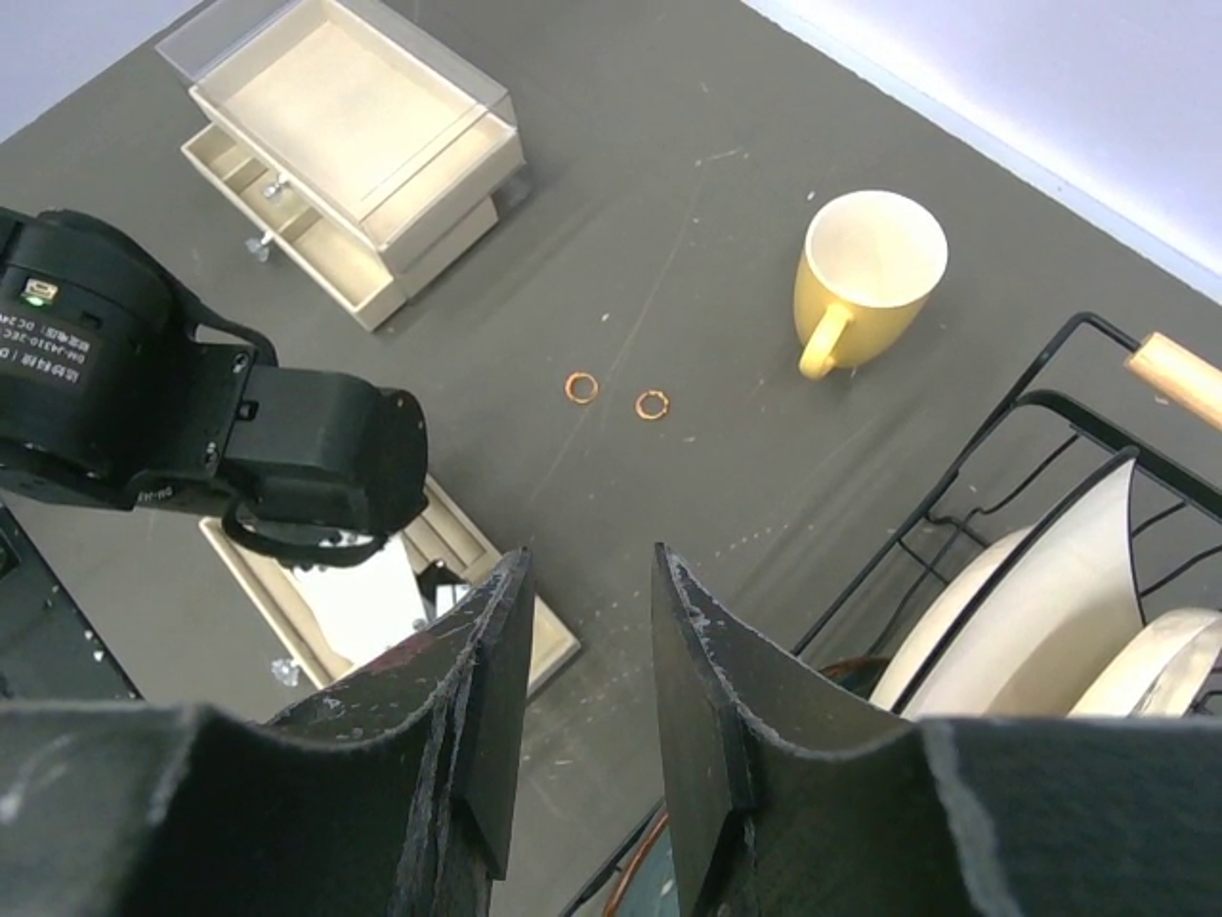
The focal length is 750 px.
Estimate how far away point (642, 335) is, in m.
0.54
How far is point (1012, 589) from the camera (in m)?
0.29
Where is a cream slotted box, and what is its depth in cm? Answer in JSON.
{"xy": [358, 142], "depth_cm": 55.9}
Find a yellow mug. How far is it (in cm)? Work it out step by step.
Location: (871, 266)
Edges: (871, 191), (871, 358)
Size in the image = 358 - 191 = 167 px
Actual size ≈ 10.2 cm
Depth = focal length * actual size / size in the image = 750 * 10.2 / 167 = 45.8 cm
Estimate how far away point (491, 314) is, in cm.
55.7
